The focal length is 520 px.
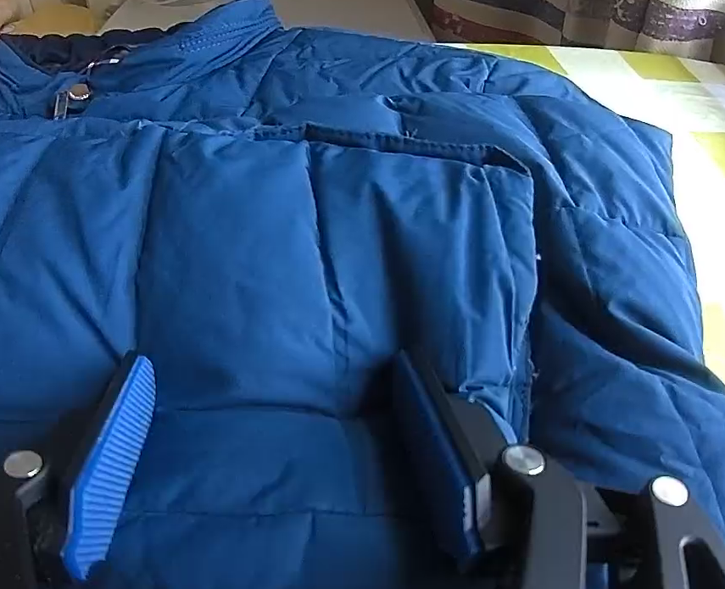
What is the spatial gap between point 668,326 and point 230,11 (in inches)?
9.81

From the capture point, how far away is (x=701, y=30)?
11.52 inches

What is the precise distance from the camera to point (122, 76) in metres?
0.225

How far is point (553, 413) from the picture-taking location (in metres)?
0.119

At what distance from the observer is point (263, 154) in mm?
148

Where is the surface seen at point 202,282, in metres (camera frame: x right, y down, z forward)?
(-0.039, -0.003, 0.124)

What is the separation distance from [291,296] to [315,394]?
2.4 centimetres

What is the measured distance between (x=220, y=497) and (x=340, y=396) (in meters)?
0.035

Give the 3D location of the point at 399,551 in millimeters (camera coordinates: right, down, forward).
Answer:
(9, 51, 97)

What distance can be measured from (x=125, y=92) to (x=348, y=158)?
14.5 cm

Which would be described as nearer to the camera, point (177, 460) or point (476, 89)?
point (177, 460)

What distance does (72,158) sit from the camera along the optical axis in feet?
0.499

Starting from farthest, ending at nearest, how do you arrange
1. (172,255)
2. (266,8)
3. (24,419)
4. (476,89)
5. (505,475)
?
(266,8) > (476,89) > (172,255) > (24,419) > (505,475)

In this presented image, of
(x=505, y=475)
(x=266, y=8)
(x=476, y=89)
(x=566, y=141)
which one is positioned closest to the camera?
(x=505, y=475)

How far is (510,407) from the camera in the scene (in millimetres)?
119

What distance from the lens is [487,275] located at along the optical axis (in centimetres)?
12.8

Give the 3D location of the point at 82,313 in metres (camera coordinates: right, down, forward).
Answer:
(-0.070, 0.006, 0.120)

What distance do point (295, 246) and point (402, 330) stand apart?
1.34 inches

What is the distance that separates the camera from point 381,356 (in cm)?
12.2

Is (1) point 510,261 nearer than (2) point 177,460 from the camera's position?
No

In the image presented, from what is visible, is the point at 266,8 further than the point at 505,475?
Yes

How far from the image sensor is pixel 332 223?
0.444 ft

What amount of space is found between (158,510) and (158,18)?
2.614ft
